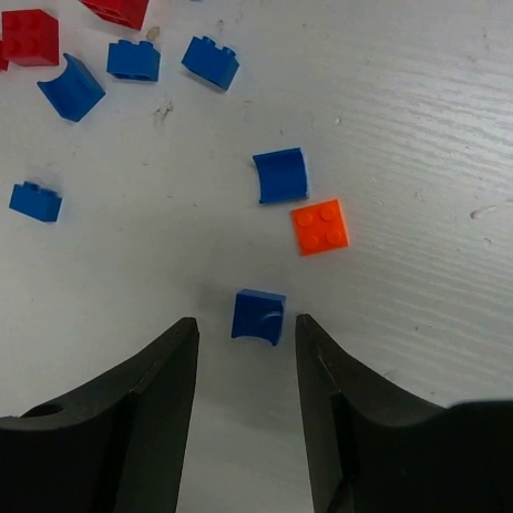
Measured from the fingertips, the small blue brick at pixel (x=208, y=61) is 3 inches away.
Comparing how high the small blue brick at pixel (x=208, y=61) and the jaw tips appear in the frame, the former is higher.
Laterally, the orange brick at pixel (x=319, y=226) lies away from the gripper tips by 1 inch to the right.
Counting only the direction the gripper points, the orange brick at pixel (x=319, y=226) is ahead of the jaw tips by 1 inch.
